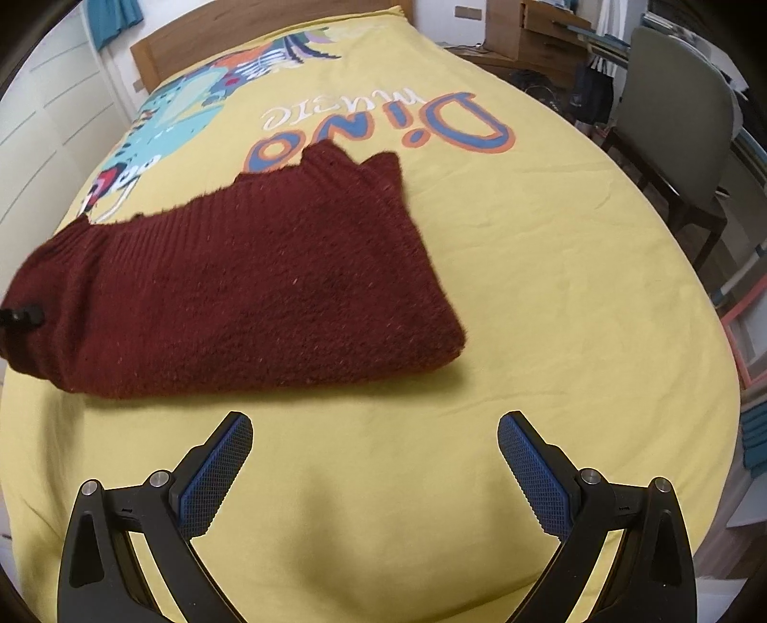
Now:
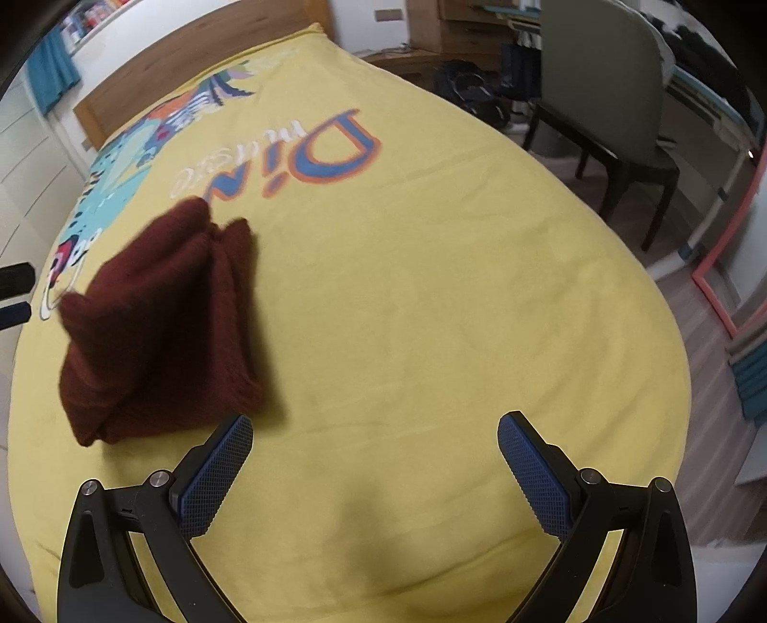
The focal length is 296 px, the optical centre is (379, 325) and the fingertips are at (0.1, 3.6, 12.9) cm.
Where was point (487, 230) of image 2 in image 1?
[623, 237]
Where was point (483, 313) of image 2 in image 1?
[632, 306]
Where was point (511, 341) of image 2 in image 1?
[651, 335]
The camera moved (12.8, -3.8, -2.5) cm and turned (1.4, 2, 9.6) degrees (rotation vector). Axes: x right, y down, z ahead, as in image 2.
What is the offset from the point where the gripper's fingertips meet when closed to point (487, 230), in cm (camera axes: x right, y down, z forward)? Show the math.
Same point in image 1: (623, 237)
Lens distortion: too large to triangulate
Depth ≈ 25.9 cm
Right of the camera ≈ 10.3 cm
Down from the camera ≈ -9.1 cm
From the fingertips = (right, down, depth) - fingertips = (10.3, -9.1, 25.9) - (0.1, 3.6, 12.9) = (10.2, -12.7, 13.0) cm
Between the fingers? no
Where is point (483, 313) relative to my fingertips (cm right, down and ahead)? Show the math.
Same point in image 1: (632, 306)
Lens distortion: too large to triangulate
Depth ≈ 22.1 cm
Right of the camera ≈ 8.1 cm
Down from the camera ≈ -1.0 cm
From the fingertips = (right, down, depth) - fingertips = (8.1, -1.0, 22.1) - (0.1, 3.6, 12.9) = (8.0, -4.6, 9.2) cm
Between the fingers? no
